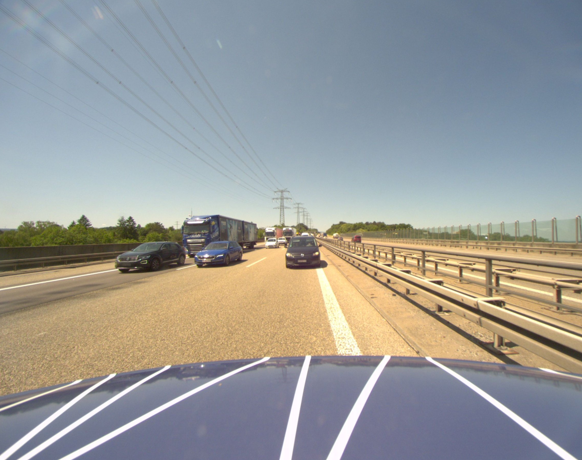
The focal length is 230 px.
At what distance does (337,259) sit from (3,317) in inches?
541

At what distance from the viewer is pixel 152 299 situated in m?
7.09

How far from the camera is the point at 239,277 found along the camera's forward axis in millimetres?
10374

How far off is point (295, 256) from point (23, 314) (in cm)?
845

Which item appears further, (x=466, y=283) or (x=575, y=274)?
(x=575, y=274)

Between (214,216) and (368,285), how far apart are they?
730 inches

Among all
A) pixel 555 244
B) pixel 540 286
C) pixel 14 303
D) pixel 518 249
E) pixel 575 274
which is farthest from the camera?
pixel 518 249

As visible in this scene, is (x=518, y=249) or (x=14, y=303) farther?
(x=518, y=249)

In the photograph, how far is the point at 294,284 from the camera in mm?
8358

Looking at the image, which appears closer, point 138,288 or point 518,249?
point 138,288

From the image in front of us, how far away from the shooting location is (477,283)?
7.67m

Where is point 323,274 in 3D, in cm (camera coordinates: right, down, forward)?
(145, 197, 1026)

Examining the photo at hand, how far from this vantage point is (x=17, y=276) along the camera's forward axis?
520 inches

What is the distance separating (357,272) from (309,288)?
328cm

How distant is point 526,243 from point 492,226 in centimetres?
537

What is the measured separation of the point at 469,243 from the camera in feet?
107

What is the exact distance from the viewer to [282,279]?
931 cm

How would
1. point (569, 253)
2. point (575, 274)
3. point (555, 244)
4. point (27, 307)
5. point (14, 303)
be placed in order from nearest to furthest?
point (27, 307)
point (14, 303)
point (575, 274)
point (569, 253)
point (555, 244)

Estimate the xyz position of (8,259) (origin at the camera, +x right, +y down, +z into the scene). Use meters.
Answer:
(-15.76, 1.67, 14.35)

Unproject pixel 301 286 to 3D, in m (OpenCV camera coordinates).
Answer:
(0.38, 1.93, 7.90)

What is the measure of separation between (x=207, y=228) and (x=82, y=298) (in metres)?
15.0

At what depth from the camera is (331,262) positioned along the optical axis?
14360 mm

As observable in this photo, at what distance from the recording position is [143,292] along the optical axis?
26.9 feet
